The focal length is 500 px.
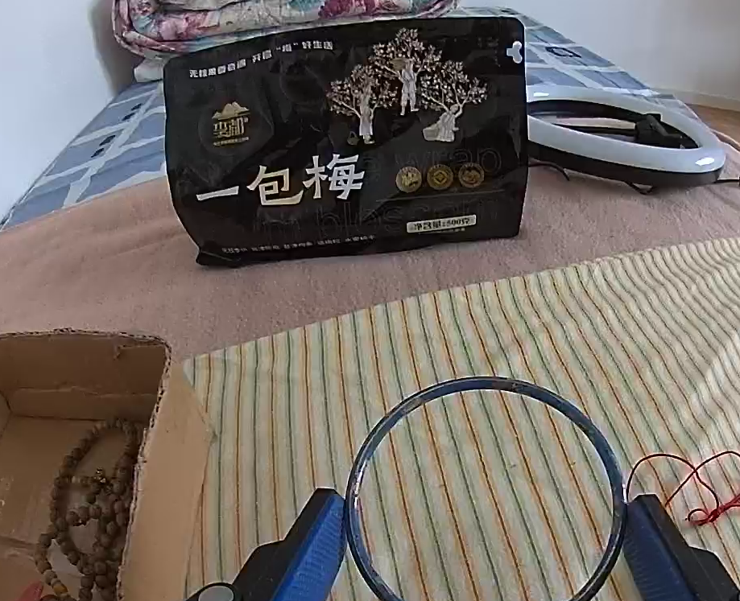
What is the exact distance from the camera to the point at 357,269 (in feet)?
1.078

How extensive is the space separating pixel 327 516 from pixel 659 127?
518mm

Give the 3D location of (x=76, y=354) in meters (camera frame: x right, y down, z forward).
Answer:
(-0.152, 0.020, 0.220)

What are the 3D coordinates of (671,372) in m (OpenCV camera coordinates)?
(0.162, 0.036, 0.231)

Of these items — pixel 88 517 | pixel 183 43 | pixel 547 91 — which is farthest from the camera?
pixel 183 43

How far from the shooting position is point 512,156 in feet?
0.995

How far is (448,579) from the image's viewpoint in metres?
0.172

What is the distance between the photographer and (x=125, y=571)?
13.1 centimetres

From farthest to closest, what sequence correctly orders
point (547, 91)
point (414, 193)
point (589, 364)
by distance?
point (547, 91)
point (414, 193)
point (589, 364)

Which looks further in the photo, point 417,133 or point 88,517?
point 417,133

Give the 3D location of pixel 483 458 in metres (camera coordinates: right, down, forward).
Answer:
(0.050, 0.071, 0.212)

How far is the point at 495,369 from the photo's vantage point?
0.248 metres

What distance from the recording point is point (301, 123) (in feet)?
1.005

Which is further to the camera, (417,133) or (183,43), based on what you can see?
(183,43)

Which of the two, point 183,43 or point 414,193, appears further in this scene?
point 183,43

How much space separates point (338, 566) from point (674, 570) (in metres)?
0.074

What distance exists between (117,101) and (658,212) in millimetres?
1017

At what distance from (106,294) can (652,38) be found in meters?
1.820

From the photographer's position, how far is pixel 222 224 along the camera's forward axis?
329 millimetres

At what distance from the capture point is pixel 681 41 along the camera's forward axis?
1381mm

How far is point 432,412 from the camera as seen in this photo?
23.6cm

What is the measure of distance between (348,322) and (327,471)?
0.306 ft

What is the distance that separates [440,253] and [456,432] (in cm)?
14.7
